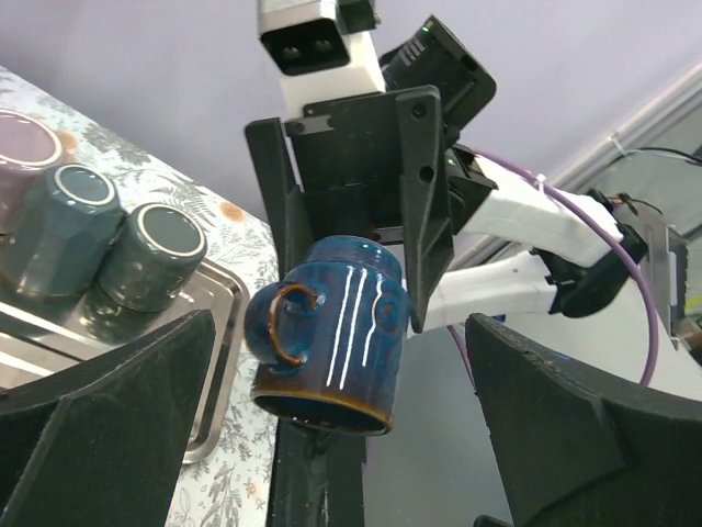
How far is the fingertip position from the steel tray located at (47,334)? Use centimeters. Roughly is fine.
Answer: 36 cm
